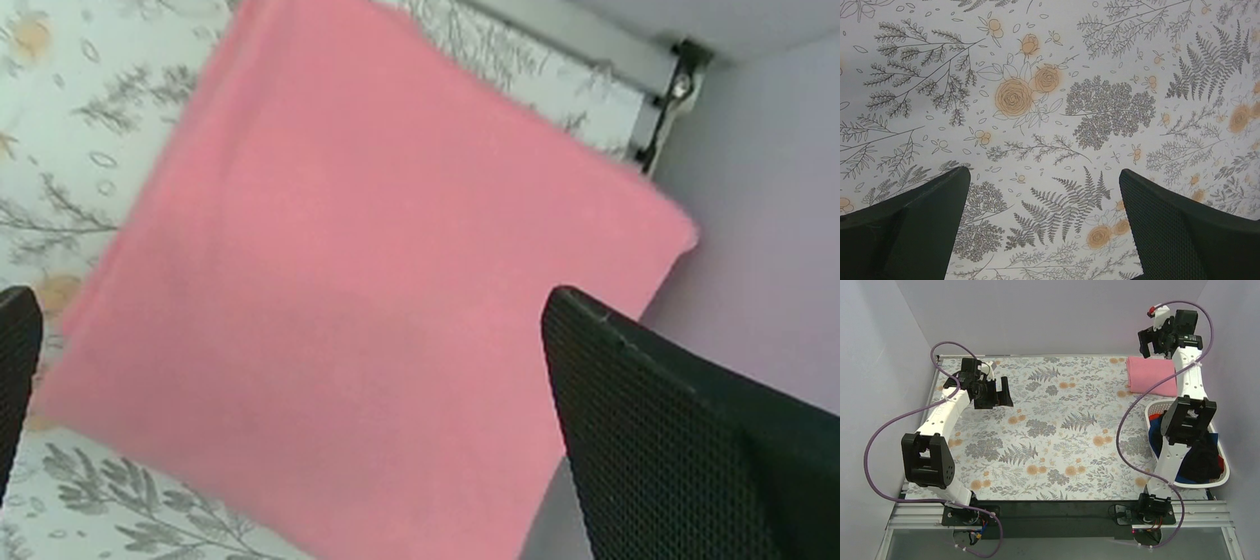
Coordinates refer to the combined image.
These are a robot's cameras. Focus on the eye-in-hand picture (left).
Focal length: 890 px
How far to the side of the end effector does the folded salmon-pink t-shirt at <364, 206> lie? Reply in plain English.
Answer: For the folded salmon-pink t-shirt at <364, 206>: 0.030 m to the right.
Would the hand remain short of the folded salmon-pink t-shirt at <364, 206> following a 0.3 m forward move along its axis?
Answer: nope
